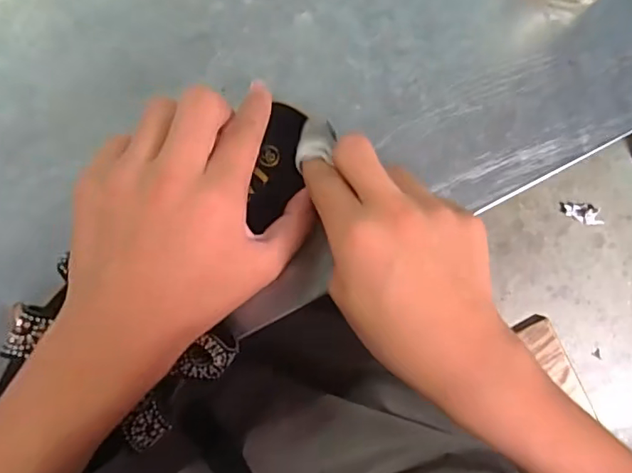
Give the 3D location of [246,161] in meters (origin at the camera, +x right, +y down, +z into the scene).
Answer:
(-0.033, -0.039, 0.285)

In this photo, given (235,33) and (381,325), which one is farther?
(235,33)

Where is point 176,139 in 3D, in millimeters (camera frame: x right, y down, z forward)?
(-65, -48, 276)

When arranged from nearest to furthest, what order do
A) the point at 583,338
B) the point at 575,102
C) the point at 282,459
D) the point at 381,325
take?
the point at 381,325
the point at 575,102
the point at 282,459
the point at 583,338

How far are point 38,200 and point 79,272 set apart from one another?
80 millimetres

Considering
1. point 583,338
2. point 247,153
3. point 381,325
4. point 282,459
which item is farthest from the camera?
point 583,338

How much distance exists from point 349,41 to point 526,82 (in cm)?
12.1

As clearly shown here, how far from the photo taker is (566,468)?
0.256 metres

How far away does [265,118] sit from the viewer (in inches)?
12.15

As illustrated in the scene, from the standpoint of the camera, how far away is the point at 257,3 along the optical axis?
334 millimetres

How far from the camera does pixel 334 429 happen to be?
16.79 inches

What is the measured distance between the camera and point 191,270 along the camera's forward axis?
0.898 feet

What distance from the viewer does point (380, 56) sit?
0.335m

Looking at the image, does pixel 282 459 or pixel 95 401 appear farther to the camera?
pixel 282 459

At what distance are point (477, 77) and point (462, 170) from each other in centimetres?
6.4

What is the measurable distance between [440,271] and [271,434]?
0.824 ft

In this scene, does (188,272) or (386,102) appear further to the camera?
(386,102)

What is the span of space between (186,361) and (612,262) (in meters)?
1.044

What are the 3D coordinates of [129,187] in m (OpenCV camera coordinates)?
(-0.086, -0.024, 0.277)

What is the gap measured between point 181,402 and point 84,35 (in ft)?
0.932

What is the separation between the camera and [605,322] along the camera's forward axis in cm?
105.1

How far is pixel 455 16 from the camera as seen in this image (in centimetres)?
33.4

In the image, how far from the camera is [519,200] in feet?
3.525
